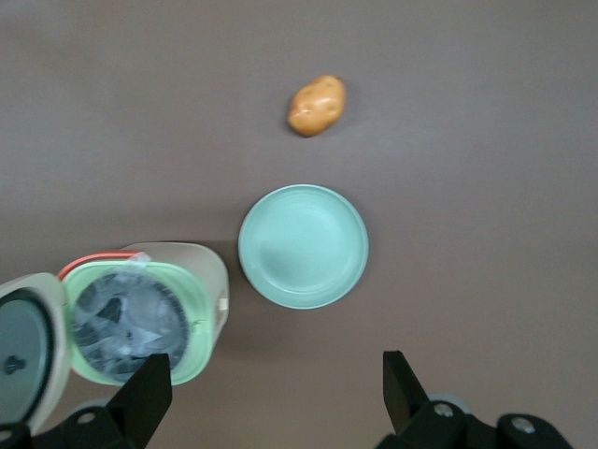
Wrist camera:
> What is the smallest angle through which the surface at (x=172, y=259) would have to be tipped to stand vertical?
2°
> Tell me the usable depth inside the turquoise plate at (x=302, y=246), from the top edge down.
18 mm
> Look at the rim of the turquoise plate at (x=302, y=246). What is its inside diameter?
190 mm
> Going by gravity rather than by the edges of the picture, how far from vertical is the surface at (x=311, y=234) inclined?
90°
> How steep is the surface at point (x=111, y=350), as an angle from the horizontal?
3°
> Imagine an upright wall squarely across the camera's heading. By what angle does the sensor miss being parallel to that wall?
81°
